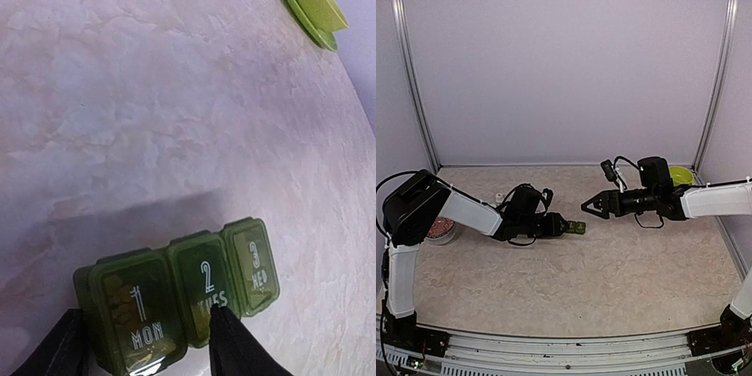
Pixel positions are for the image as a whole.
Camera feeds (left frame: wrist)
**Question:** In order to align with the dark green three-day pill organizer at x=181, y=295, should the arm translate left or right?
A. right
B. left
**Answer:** A

